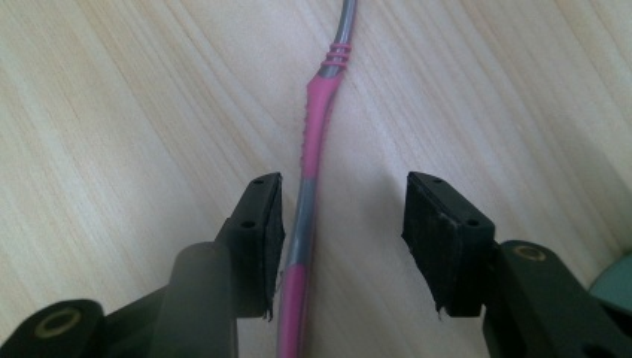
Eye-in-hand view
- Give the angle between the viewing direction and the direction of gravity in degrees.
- 3 deg
